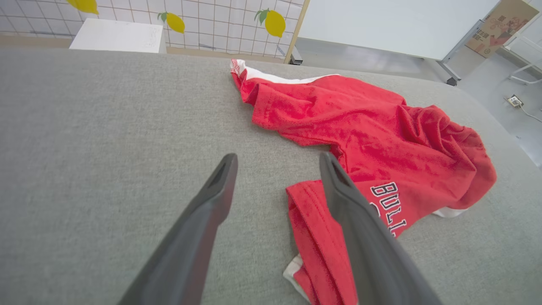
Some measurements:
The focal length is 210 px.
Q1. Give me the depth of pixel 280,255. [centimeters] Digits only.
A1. 16

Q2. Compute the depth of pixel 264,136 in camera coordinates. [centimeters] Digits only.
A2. 22

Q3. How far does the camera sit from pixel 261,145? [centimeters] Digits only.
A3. 21

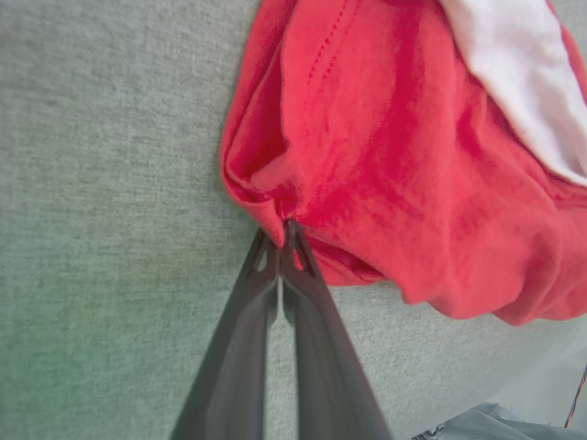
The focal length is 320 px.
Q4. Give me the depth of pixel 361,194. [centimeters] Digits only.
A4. 11

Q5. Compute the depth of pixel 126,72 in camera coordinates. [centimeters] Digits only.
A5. 7

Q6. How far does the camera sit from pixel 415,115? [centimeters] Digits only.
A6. 11

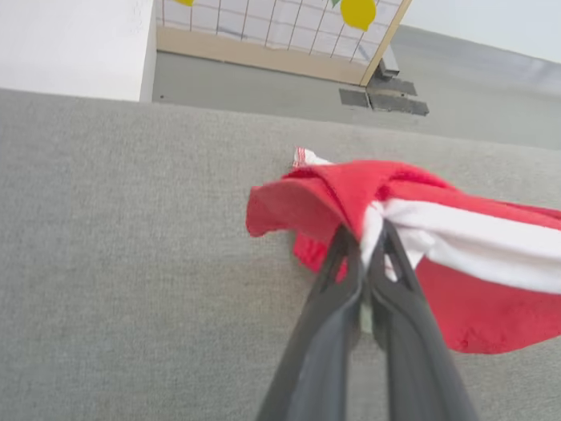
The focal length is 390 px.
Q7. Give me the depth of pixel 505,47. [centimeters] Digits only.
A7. 105

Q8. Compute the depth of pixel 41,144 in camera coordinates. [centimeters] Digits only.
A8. 31

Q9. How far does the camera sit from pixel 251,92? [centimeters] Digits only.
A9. 85

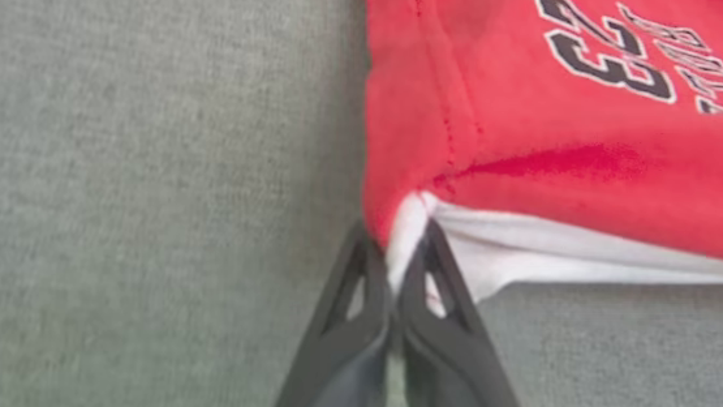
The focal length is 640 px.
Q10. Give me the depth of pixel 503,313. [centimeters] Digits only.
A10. 16

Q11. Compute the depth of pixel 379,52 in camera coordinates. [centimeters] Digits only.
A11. 15

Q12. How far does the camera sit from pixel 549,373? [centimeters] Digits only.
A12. 16

